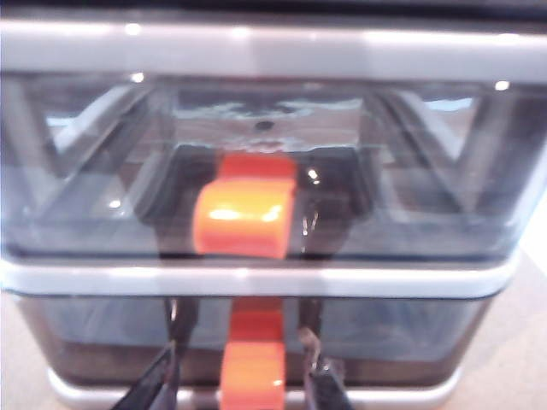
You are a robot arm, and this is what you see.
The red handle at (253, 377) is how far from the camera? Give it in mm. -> 93 millimeters
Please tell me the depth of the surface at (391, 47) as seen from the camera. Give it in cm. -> 6.8 centimeters
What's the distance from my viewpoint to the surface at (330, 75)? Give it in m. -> 0.070 meters
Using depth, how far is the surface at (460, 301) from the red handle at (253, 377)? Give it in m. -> 0.055 meters
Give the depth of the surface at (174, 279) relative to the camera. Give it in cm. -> 9.2 centimeters
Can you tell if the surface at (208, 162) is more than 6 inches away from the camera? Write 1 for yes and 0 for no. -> 0
